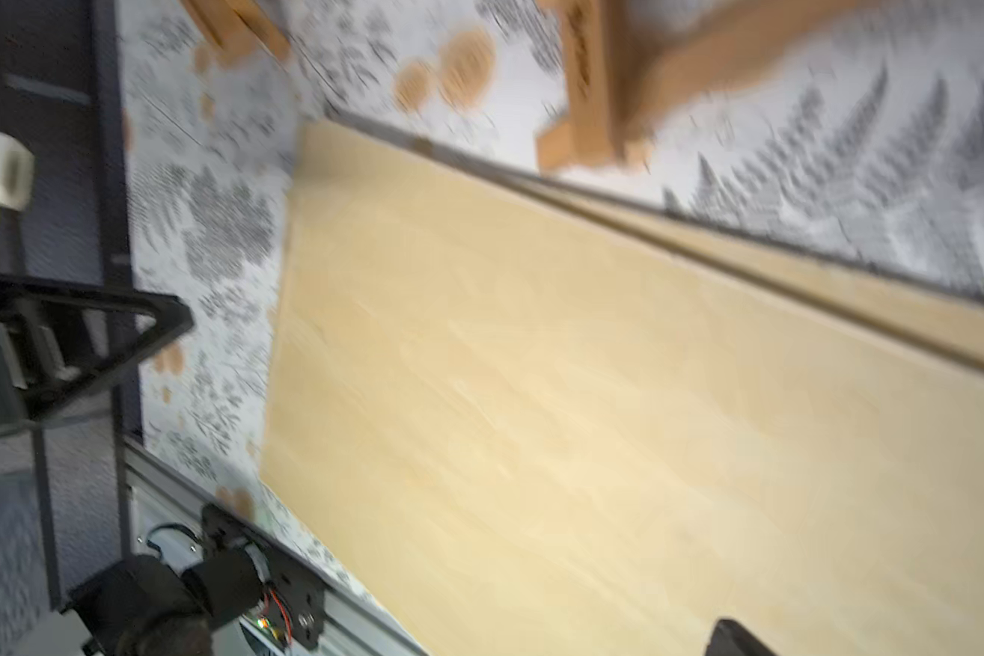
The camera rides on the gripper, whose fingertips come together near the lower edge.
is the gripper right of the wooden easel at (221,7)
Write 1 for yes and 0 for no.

1

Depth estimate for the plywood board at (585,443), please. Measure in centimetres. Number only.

27.9

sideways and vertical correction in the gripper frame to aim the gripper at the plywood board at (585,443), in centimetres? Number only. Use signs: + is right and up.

(7.0, -7.3)

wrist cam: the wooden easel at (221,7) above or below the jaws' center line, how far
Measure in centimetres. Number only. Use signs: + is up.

14.2

